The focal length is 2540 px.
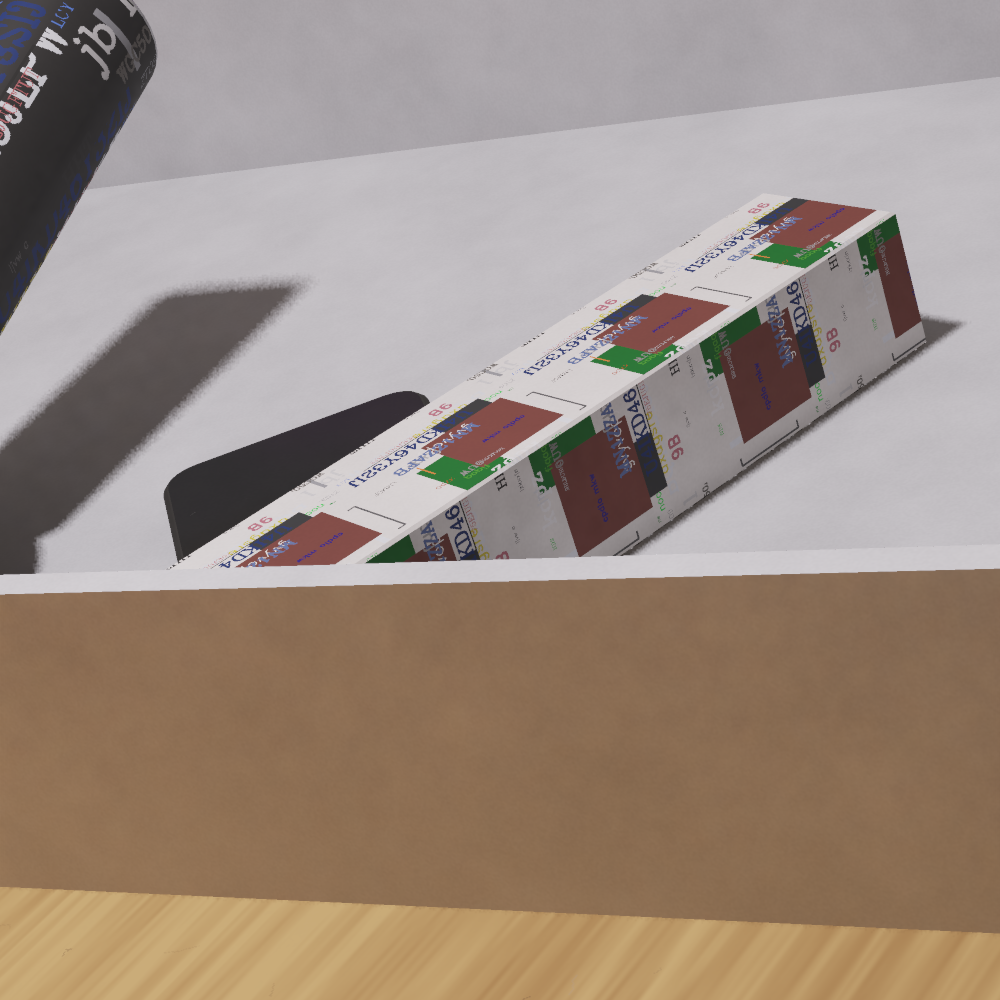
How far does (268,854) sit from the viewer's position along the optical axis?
50.8cm

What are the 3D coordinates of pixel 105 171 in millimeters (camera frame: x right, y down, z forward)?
(-147, -123, 949)

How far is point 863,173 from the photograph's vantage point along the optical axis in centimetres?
74.8

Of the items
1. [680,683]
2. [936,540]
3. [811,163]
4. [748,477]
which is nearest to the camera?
[680,683]

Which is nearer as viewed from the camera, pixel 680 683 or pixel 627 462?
pixel 680 683

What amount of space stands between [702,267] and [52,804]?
0.212 metres

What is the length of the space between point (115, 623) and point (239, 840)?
0.175ft

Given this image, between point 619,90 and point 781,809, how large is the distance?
0.439 meters

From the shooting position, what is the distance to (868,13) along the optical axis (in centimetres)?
79.0

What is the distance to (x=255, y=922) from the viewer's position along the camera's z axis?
510mm

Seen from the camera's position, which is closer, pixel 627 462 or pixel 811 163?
pixel 627 462

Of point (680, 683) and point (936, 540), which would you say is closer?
point (680, 683)

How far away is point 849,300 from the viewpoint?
61.9 cm

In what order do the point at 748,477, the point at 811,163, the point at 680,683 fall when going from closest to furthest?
the point at 680,683, the point at 748,477, the point at 811,163

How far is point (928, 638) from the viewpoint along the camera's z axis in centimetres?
41.3

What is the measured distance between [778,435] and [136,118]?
395mm

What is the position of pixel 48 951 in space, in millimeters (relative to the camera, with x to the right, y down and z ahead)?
(-93, 93, 523)

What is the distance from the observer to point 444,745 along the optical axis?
0.471m

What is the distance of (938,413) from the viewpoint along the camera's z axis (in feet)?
1.987

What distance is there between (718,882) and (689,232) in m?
0.323

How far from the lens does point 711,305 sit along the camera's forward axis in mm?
606

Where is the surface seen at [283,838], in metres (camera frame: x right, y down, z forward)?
(-0.043, 0.067, 0.504)

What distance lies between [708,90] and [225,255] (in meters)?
0.169
